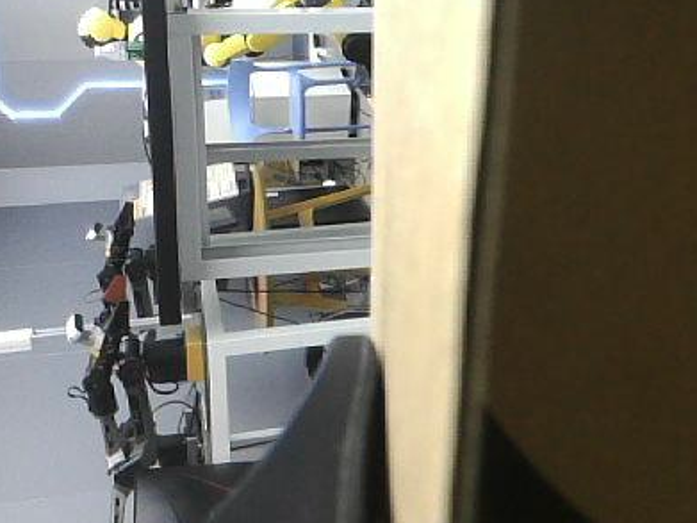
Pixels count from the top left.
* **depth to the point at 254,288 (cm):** 245
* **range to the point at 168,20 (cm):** 170
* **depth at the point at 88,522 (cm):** 358
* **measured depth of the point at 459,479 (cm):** 8
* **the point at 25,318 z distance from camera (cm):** 470
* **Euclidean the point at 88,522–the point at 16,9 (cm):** 304
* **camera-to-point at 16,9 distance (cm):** 512
